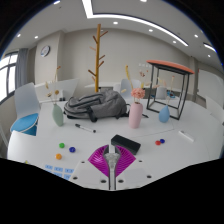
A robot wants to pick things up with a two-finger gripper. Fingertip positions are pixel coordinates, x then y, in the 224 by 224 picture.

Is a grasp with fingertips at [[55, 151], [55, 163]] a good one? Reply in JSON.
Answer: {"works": false, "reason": "slips"}

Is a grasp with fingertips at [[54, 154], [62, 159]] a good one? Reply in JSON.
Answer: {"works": true}

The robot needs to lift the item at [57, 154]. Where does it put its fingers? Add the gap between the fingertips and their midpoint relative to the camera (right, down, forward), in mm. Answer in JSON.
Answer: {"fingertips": [[58, 161], [59, 153]], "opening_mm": 50, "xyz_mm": [-233, 198, 287]}

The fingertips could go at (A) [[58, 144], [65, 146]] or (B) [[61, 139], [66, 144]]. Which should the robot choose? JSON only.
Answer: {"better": "A", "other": "misses"}

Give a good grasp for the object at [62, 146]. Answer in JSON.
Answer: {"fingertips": [[57, 148], [66, 144]]}

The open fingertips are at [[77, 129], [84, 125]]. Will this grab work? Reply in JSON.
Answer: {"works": true}

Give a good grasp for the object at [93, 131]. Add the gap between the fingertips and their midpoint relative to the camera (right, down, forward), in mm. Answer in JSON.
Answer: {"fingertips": [[80, 131], [87, 126]], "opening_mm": 61, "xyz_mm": [-168, 102, 501]}

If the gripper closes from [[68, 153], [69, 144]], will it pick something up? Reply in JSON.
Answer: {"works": false, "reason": "slips"}

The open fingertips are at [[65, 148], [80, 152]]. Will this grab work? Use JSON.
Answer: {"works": true}

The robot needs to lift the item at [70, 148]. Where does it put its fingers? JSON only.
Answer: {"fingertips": [[67, 152], [77, 148]]}

